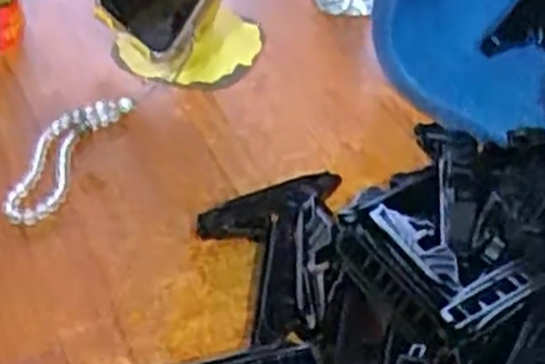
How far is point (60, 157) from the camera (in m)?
0.469
